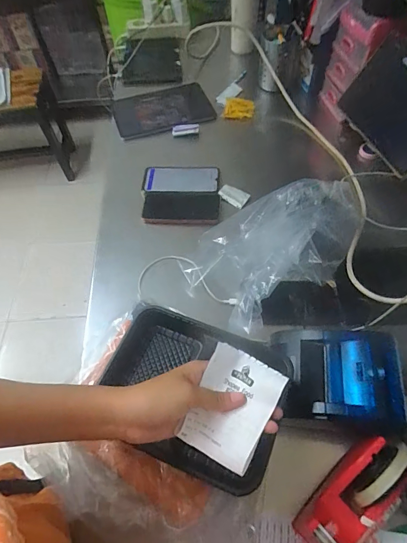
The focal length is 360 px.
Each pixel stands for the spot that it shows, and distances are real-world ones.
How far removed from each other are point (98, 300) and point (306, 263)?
0.378 meters

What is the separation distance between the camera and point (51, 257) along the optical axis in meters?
1.614

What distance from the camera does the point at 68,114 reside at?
1874 millimetres

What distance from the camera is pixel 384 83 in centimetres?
77.6

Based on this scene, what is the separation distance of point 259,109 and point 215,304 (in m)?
0.557

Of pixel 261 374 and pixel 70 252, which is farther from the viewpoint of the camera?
pixel 70 252

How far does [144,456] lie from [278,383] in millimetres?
231

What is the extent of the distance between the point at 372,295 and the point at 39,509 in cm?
55.3

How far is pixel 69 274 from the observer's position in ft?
5.140

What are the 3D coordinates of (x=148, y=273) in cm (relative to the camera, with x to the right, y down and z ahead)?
(-10.6, 0.3, 68.9)

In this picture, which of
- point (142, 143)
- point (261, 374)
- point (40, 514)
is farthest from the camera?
point (142, 143)

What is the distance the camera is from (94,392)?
1.111ft

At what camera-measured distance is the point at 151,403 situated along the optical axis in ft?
1.074

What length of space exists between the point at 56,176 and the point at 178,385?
165.3 cm

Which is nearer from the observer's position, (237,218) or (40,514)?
(40,514)

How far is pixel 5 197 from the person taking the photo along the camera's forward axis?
1.702 metres

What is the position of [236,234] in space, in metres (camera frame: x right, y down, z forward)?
(0.061, -0.069, 0.670)

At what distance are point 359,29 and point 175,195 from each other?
1.811ft

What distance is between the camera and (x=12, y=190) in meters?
1.725

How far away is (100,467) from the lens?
44.7cm

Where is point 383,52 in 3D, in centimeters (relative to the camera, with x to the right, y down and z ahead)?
(37.8, -46.1, 75.6)

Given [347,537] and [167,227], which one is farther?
[167,227]

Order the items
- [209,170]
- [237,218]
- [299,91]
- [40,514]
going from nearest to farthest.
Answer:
[40,514] < [237,218] < [209,170] < [299,91]
